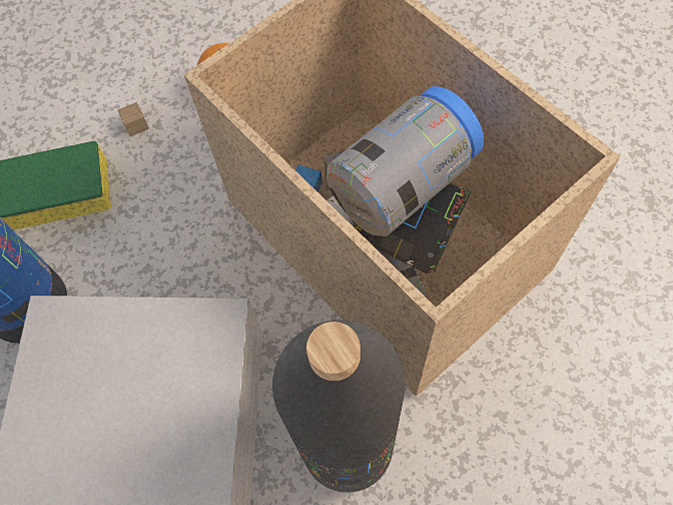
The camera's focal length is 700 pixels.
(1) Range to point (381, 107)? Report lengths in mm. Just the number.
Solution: 792
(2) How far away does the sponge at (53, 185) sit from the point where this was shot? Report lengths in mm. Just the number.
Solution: 770
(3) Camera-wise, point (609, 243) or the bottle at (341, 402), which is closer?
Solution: bottle at (341, 402)
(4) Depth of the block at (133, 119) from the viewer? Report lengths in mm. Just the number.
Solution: 817
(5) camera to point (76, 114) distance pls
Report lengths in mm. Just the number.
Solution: 854
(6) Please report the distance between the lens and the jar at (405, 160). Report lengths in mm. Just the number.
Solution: 555
